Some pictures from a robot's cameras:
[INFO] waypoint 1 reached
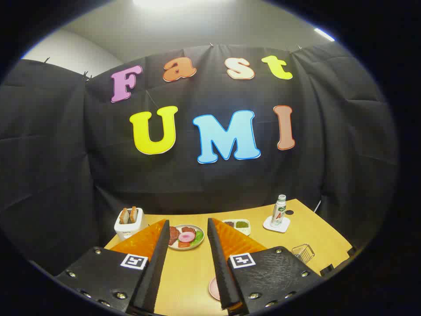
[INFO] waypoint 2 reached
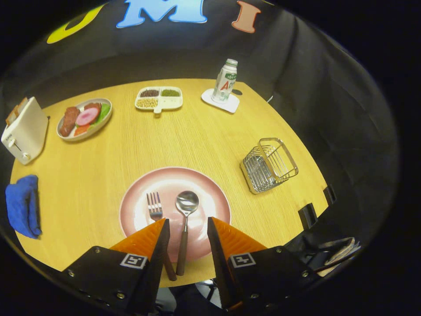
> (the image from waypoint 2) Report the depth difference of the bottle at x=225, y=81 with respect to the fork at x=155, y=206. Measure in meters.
0.198
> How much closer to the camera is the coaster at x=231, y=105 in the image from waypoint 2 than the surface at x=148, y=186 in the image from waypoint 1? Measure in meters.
0.278
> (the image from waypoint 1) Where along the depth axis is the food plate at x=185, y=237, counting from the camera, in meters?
0.534
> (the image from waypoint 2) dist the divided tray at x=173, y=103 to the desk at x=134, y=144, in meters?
0.224
